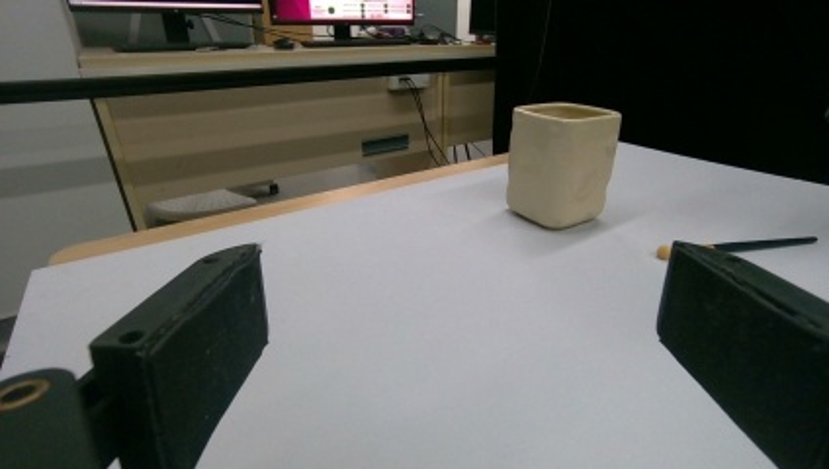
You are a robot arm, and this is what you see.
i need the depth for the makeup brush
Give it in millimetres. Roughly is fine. 378 mm
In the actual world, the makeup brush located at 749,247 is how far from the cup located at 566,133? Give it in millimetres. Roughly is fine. 196 mm
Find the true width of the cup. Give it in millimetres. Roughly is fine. 98 mm
